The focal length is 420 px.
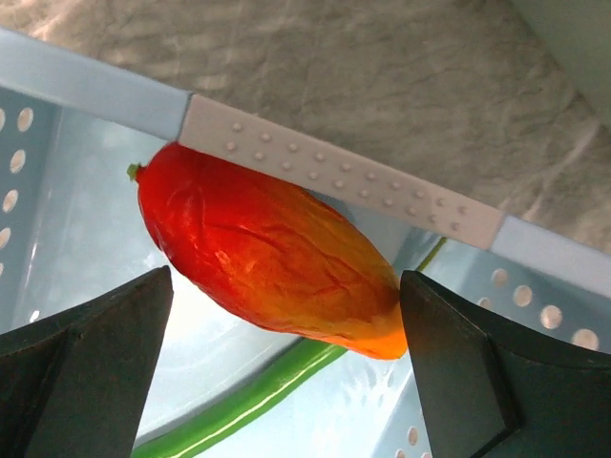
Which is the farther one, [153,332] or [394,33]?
[394,33]

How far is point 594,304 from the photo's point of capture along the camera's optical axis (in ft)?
0.437

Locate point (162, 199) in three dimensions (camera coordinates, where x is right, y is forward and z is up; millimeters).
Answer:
(-44, 127, 9)

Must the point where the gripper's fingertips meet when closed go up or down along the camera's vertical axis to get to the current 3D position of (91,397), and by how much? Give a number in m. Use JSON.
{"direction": "down", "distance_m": 0.020}

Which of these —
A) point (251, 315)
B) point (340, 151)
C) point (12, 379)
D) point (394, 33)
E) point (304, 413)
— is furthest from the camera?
point (304, 413)

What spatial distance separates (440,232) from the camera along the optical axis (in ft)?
0.333

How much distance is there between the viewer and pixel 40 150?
0.502ft

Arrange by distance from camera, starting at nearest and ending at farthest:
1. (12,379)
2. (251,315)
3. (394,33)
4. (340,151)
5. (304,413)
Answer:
1. (12,379)
2. (340,151)
3. (251,315)
4. (394,33)
5. (304,413)

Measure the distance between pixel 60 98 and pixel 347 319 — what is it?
0.321 ft

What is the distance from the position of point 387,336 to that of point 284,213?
55 millimetres

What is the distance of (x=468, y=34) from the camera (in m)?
0.168

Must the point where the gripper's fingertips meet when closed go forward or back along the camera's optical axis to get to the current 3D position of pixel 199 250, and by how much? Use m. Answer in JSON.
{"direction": "back", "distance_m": 0.024}

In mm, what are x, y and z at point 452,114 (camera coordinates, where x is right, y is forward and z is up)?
(63, 177, 49)

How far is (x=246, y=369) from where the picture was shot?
0.202 meters

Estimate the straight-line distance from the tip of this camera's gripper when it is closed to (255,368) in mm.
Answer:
74

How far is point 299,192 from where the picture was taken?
0.135 m

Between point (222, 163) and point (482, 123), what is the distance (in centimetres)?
11.8

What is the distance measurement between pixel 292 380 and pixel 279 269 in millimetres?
86

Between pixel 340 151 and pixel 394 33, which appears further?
pixel 394 33

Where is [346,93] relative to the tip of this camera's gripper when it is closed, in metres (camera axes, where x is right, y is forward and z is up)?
(0.023, 0.020, 0.074)

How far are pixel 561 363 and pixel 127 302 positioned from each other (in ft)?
0.329

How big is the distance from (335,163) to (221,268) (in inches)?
2.08

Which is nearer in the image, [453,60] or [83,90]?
[83,90]

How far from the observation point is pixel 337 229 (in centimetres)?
13.6

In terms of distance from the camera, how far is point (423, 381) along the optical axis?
122mm

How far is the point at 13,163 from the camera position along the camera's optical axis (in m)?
0.138

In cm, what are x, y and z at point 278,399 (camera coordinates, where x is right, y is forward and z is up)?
(-1.3, 19.4, -8.0)
